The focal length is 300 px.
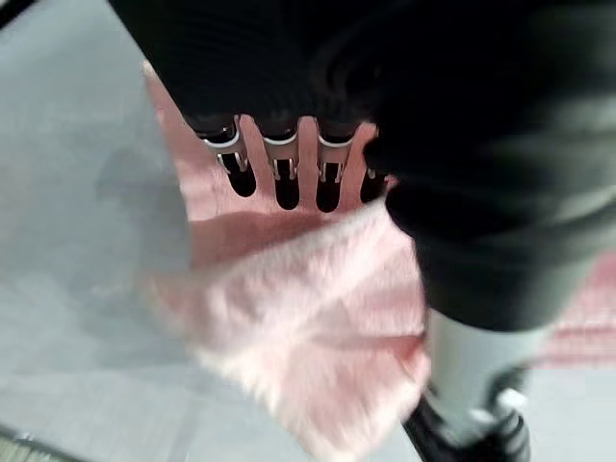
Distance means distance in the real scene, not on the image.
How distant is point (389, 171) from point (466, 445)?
0.190m

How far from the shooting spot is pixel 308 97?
2.88 inches

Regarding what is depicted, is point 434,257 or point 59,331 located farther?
point 59,331

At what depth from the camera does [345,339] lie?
227mm

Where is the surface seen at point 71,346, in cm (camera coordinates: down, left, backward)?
(11.7, 29.6, -36.8)

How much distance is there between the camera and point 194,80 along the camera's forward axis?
0.075 metres

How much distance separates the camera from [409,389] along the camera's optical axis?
22.1 cm

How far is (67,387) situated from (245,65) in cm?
55.8

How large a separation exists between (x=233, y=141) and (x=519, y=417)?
0.712 ft

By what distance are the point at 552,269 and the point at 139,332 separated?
37.7 centimetres

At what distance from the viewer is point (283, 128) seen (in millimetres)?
120

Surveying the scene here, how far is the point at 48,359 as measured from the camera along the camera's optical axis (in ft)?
1.297

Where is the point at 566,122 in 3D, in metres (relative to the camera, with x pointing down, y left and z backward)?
(-0.020, -0.039, -0.046)

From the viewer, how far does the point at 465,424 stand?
160mm

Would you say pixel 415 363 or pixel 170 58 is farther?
pixel 415 363

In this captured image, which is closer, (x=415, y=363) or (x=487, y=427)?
(x=487, y=427)

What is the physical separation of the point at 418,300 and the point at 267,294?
0.353 feet

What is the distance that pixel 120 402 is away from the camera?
437 millimetres

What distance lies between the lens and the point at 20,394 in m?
0.451

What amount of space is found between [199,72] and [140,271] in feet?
0.807

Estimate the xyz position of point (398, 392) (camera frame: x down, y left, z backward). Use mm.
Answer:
(103, -61, -219)

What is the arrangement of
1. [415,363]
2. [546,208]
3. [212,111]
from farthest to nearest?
[415,363] → [212,111] → [546,208]

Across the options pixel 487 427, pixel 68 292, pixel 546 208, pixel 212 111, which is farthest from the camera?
pixel 68 292
